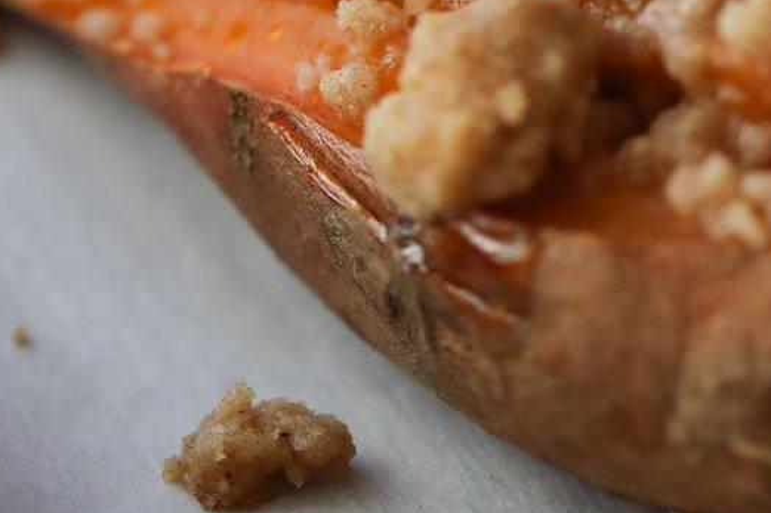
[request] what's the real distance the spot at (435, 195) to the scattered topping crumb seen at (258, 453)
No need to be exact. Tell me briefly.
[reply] About 1 inch apart.
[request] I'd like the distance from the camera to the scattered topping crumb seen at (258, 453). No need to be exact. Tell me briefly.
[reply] About 11 inches.
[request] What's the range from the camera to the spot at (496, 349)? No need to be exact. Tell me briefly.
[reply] Estimated at 10 inches.
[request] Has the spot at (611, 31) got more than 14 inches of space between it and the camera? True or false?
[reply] false
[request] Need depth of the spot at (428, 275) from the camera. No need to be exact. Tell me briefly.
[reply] Looks like 10 inches.
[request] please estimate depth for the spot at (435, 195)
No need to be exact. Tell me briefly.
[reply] It's about 10 inches away.
